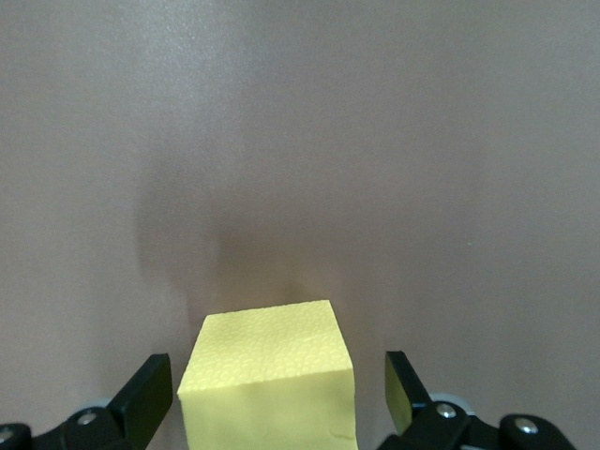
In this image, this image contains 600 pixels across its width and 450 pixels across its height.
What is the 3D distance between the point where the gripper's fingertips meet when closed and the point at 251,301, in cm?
3.0

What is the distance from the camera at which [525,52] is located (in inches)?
6.40

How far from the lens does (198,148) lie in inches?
6.32

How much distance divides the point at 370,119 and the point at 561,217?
109 mm

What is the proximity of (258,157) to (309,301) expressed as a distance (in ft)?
0.242

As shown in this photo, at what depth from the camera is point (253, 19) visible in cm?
15.2

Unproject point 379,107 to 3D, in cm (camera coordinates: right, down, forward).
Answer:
(3.5, -5.4, 16.3)

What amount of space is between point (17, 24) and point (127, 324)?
0.444 ft

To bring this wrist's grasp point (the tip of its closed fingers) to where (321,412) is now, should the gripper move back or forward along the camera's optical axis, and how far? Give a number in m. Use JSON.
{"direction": "back", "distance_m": 0.046}

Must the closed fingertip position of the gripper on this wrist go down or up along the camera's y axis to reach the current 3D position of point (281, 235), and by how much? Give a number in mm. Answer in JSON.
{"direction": "up", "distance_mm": 55}

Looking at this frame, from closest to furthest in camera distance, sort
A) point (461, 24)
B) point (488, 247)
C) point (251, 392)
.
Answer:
point (251, 392) → point (461, 24) → point (488, 247)

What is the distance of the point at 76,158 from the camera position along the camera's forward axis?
0.517 feet

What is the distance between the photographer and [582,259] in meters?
0.186

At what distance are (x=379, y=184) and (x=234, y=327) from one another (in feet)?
0.301

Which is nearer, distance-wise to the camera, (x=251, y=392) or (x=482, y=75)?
(x=251, y=392)

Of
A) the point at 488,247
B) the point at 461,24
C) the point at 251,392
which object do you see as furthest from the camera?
the point at 488,247

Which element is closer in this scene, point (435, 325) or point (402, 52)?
point (402, 52)

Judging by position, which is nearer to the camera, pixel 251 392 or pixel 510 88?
pixel 251 392

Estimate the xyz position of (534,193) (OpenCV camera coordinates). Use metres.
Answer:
(0.114, -0.016, 0.176)

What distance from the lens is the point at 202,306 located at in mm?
175

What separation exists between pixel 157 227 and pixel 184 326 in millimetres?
50

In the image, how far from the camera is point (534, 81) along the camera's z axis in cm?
16.6

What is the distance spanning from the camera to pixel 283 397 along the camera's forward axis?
11.6 cm

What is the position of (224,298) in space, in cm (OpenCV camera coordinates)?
(-3.7, 3.5, 17.5)

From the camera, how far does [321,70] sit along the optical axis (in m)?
0.158

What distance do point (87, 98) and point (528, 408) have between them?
27.2 cm

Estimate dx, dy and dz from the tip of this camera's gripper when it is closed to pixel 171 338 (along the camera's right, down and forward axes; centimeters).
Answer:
(-5.3, -0.5, 1.2)
